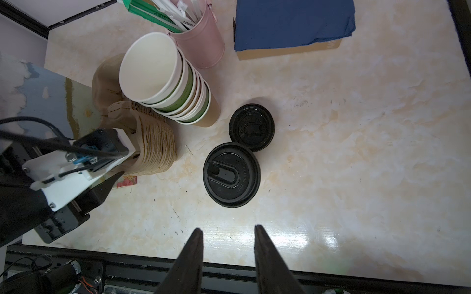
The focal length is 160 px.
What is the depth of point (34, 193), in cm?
16.6
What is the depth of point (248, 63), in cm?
38.6
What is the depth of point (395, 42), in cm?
31.1
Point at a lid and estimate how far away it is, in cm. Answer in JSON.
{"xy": [231, 168], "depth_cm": 23.7}
